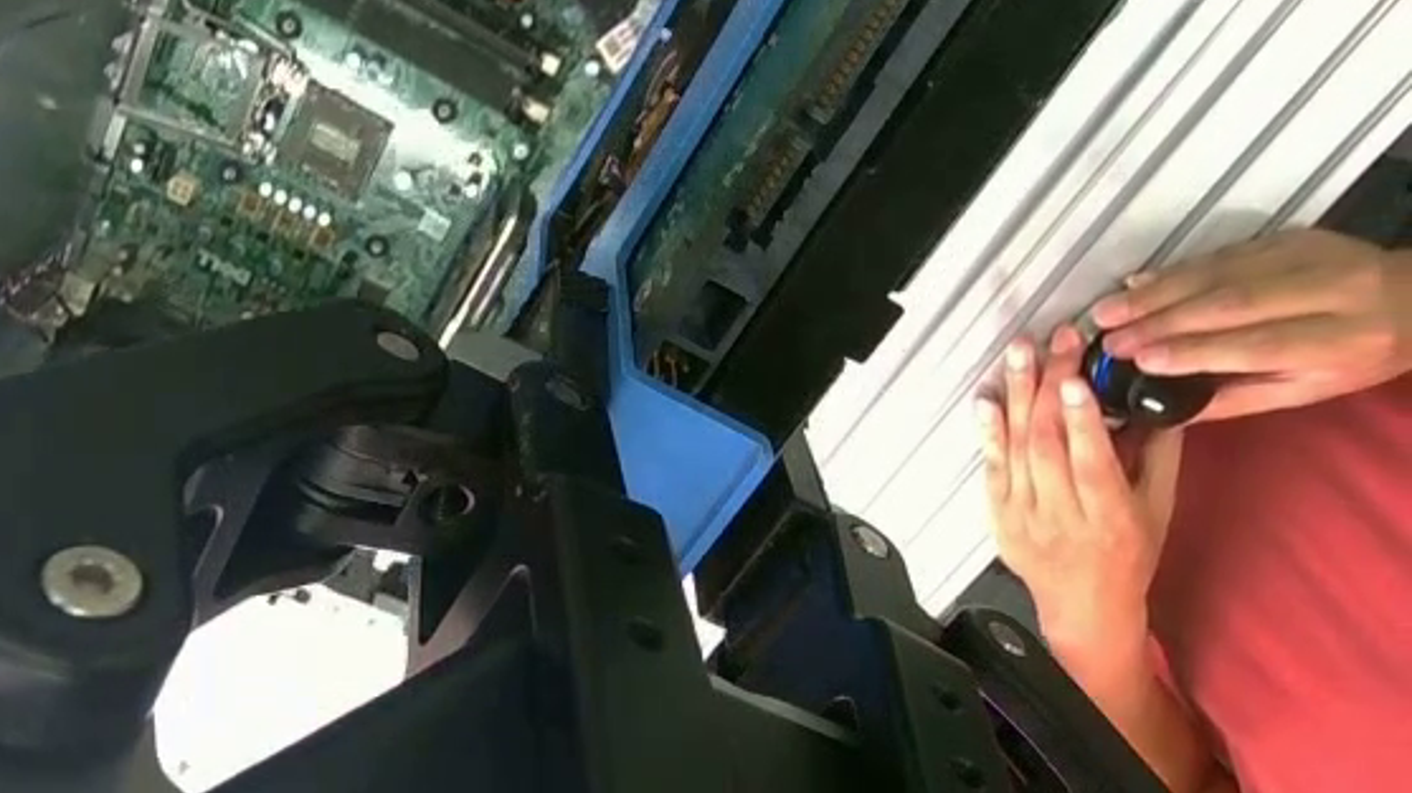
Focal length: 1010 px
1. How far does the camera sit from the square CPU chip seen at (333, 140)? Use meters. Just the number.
0.464
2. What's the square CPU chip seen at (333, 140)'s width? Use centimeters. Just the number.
4.1
